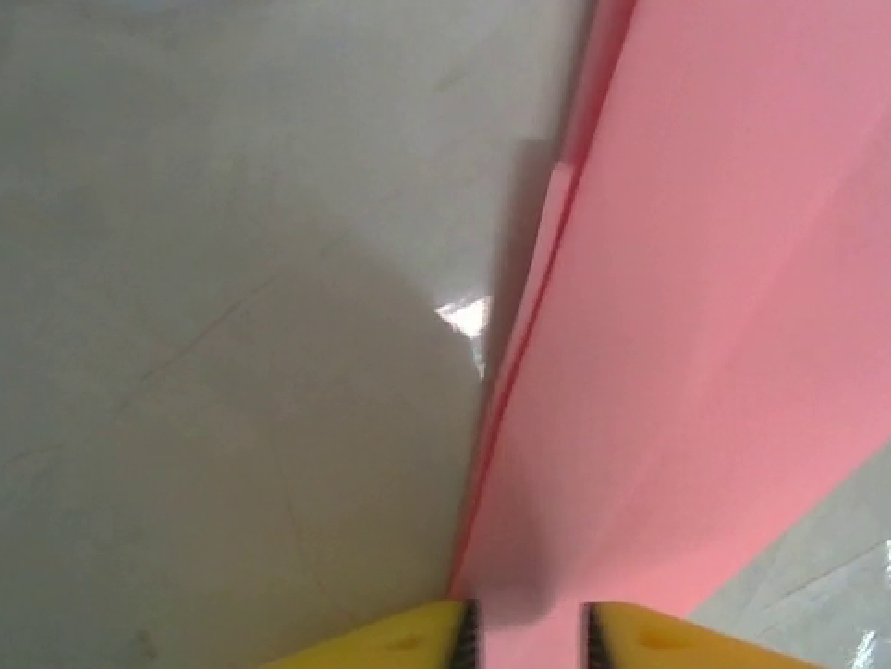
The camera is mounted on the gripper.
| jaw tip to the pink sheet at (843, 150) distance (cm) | 7.6 |
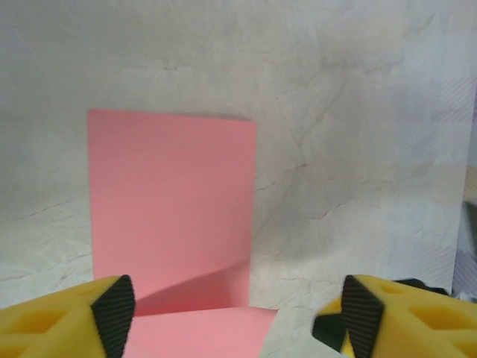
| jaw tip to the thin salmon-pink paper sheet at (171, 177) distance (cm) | 8.1 |
